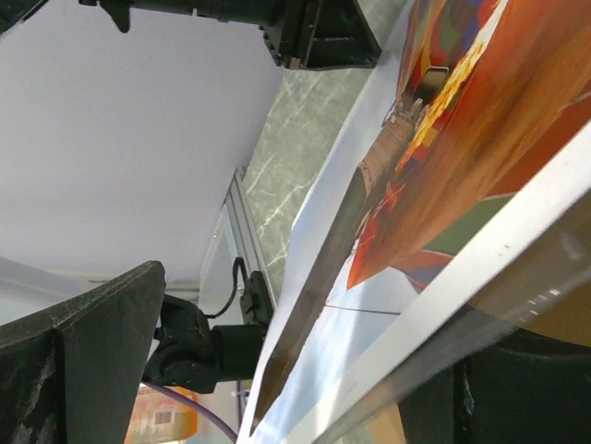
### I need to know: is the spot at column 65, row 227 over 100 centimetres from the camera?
No.

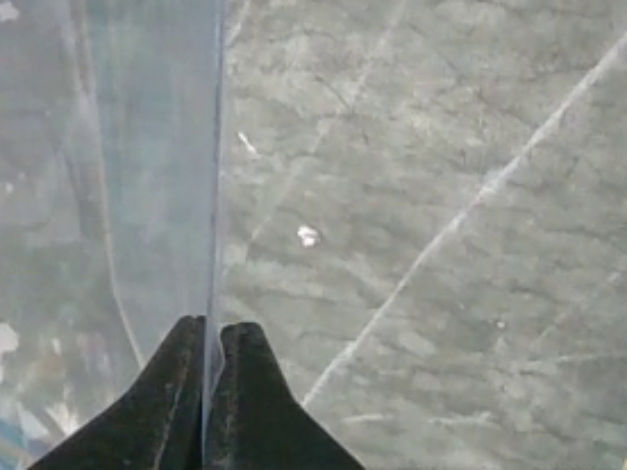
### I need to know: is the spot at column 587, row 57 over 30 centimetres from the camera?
No.

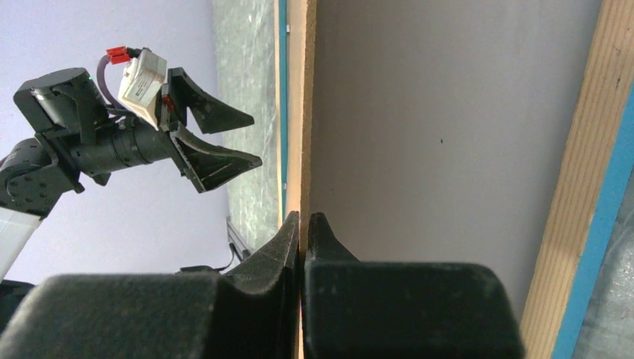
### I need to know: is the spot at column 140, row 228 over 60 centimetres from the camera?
Yes.

